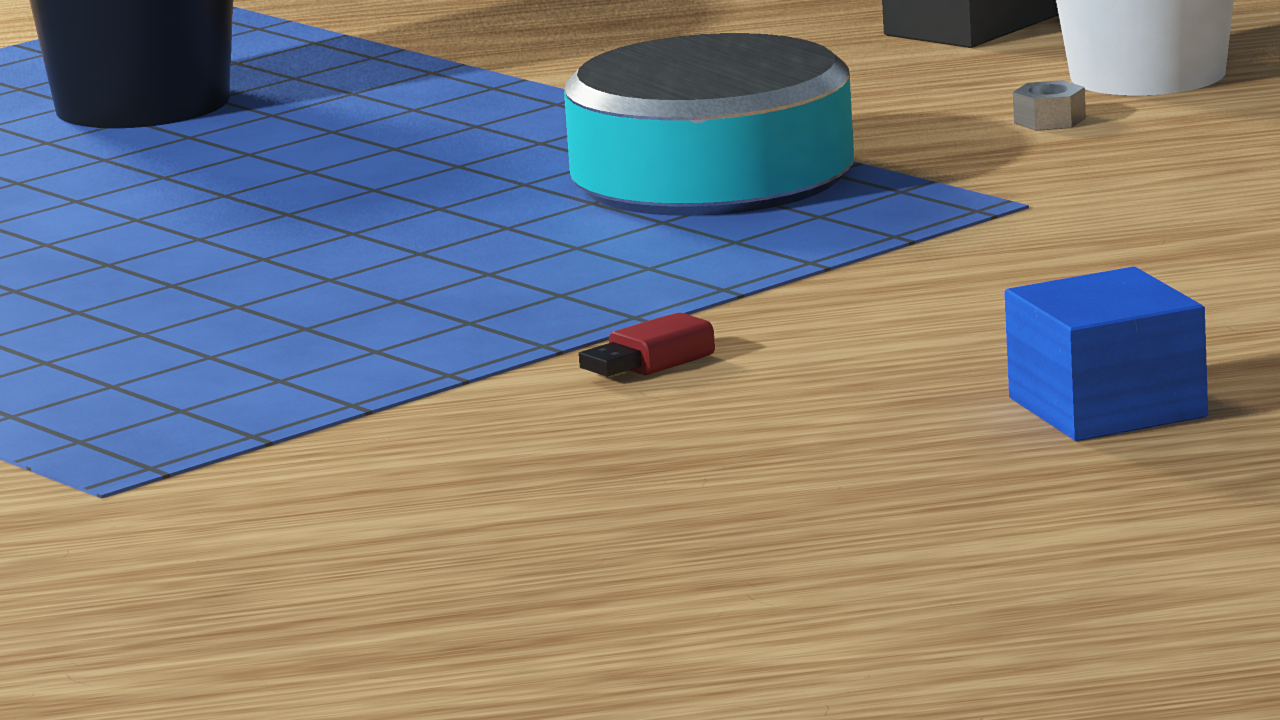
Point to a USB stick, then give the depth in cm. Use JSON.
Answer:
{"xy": [651, 346], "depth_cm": 136.7}

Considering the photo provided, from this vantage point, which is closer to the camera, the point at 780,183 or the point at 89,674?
the point at 89,674

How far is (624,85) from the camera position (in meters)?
1.518

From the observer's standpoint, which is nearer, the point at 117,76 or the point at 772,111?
the point at 772,111

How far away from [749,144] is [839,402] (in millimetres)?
177

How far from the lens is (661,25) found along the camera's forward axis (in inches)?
68.15

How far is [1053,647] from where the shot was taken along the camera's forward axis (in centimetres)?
116.3

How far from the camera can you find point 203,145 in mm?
1618

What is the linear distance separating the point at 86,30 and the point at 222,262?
0.549ft

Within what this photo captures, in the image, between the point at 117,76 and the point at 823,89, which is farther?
the point at 117,76

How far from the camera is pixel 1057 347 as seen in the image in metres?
1.297

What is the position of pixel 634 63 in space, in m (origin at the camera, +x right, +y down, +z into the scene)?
(-0.002, -0.089, 1.541)

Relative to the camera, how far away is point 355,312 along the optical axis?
143.8cm

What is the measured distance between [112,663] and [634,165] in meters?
0.359

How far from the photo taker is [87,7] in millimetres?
1629

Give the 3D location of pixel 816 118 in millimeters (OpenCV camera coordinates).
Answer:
(52, -71, 1509)

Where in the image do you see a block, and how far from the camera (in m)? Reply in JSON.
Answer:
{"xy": [1106, 353], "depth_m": 1.293}

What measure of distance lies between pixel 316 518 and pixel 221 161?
340mm

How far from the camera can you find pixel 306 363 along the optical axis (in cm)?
139.6
